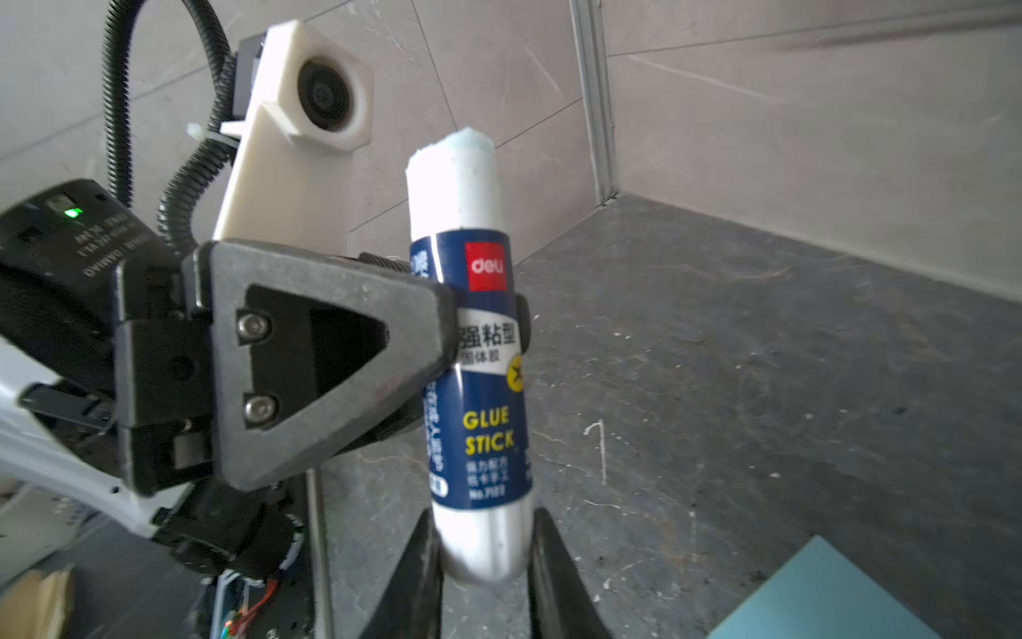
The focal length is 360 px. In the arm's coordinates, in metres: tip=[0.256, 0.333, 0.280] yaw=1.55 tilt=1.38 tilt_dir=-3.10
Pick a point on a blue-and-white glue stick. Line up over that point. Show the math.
Blue-and-white glue stick: pixel (477, 437)
Going straight down, the gripper lands at: (484, 524)
Offset right in the picture ≈ 0.008 m
Offset up in the picture ≈ 0.002 m
Picture right, in the arm's axes = (cos(yaw), sin(yaw)) = (cos(1.55), sin(1.55)) = (0.021, 1.000)
Picture up, in the arm's axes = (-sin(yaw), cos(yaw)) = (-1.000, 0.021)
Move = offset right × picture right + offset up × picture up = 0.008 × (0.021, 1.000) + 0.002 × (-1.000, 0.021) = (-0.002, 0.008) m
New position = tip + move = (0.256, 0.333) + (-0.002, 0.008) = (0.254, 0.341) m
Distance to move = √((-0.002)² + 0.008²) = 0.008 m
Lined up before moving (within 0.02 m)? 0.008 < 0.02, so yes
